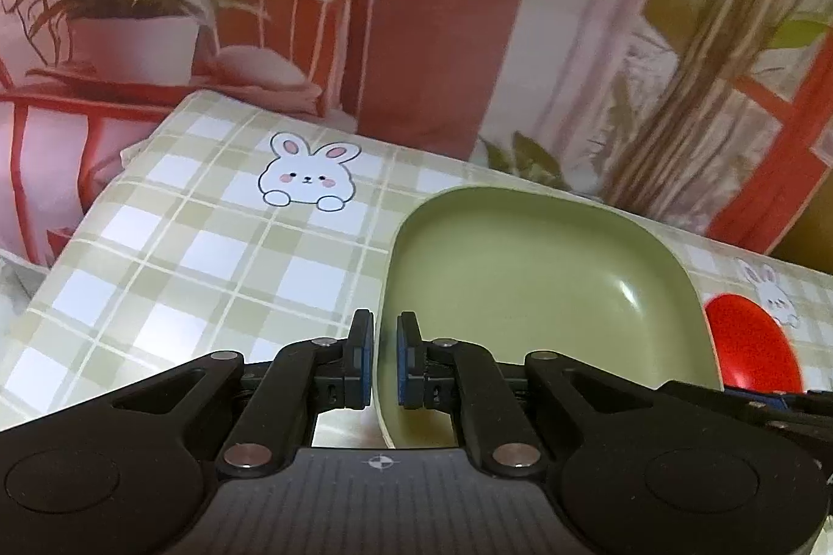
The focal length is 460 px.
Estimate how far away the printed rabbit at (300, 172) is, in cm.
35.3
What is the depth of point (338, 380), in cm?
9.9
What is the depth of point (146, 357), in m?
0.218
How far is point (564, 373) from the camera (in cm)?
8.8
